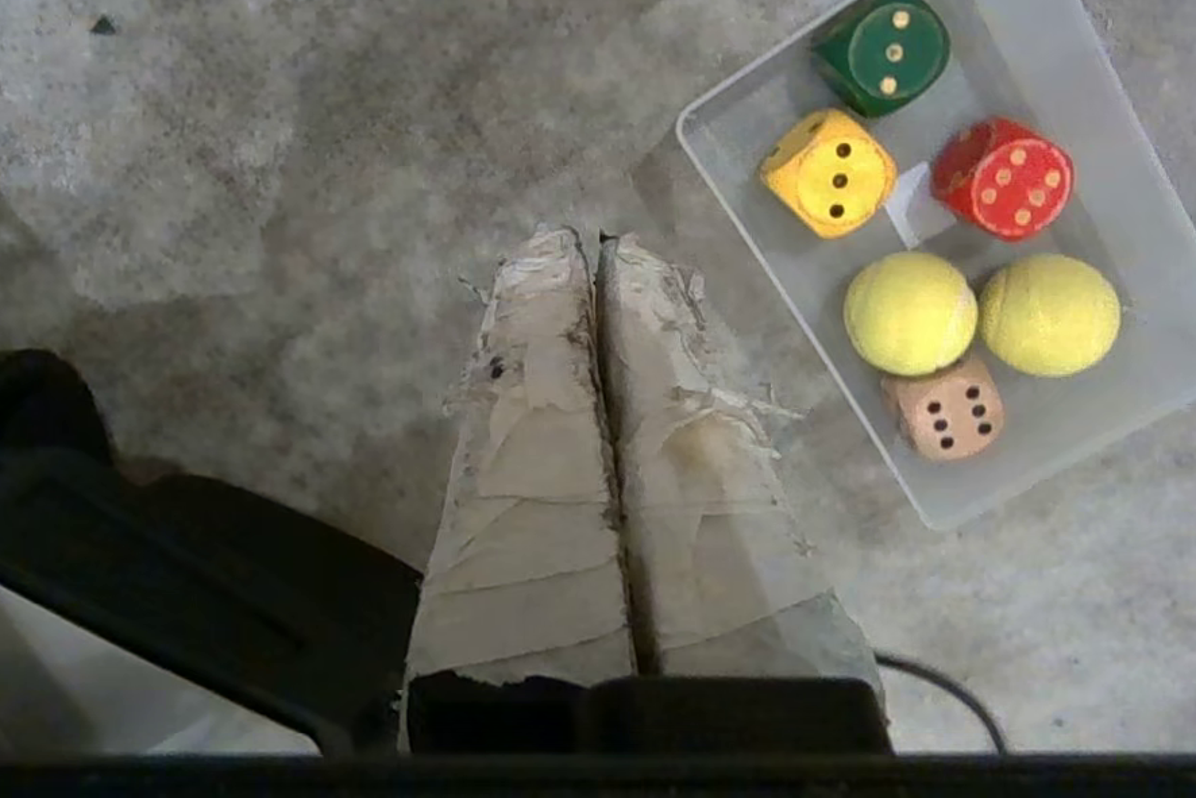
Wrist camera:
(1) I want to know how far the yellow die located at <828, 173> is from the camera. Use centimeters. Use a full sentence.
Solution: The distance from the camera to the yellow die located at <828, 173> is 41.9 centimeters.
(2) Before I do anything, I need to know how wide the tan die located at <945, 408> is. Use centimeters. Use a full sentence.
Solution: The tan die located at <945, 408> has a width of 5.4 centimeters.
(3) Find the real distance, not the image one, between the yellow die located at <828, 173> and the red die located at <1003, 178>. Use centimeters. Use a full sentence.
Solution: The Euclidean distance from the yellow die located at <828, 173> to the red die located at <1003, 178> measures 8.9 centimeters.
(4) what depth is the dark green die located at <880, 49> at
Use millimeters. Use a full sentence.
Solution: From where the picture was taken, the dark green die located at <880, 49> is about 402 millimeters away.
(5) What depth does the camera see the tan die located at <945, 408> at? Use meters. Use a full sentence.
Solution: The estimated depth of the tan die located at <945, 408> from the camera is 0.458 meters.
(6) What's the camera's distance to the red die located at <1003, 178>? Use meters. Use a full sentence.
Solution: The red die located at <1003, 178> sits 0.423 meters from the camera.
